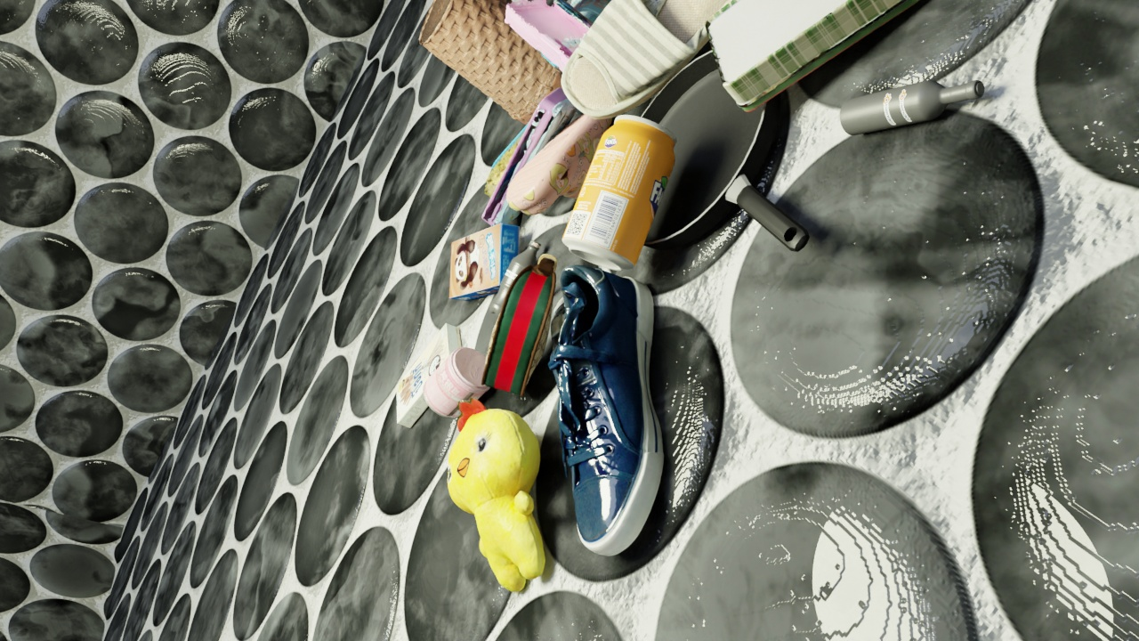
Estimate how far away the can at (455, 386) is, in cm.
106.5
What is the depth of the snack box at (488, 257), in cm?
116.2
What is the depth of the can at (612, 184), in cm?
82.4
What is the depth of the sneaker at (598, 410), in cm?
76.6
